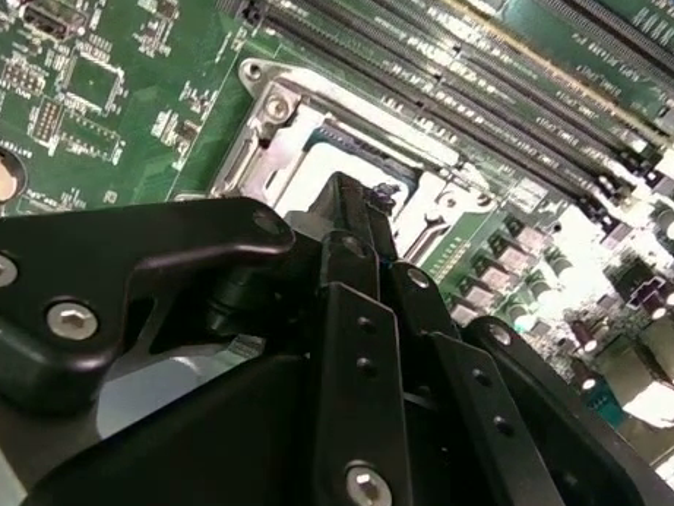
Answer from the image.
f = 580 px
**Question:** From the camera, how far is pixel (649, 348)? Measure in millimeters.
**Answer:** about 243 mm

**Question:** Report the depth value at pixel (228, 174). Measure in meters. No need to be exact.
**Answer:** about 0.20 m

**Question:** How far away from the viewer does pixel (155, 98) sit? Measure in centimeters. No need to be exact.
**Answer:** about 19 cm

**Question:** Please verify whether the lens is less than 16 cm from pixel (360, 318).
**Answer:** yes

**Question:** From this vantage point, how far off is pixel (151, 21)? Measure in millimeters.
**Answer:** about 178 mm

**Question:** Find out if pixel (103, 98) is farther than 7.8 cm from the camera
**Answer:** yes

